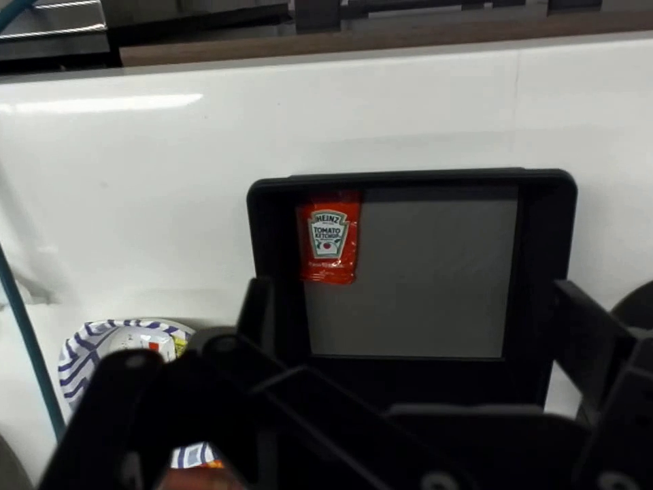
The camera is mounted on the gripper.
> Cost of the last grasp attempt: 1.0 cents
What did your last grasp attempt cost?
1.0 cents
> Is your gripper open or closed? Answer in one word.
Open
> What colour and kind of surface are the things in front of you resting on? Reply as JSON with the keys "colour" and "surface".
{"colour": "white", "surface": "tabletop"}
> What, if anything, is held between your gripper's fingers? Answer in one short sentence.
Nothing is held between my gripper's fingers.
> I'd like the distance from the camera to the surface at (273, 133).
~12.1 inches
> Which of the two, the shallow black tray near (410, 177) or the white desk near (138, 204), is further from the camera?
the white desk
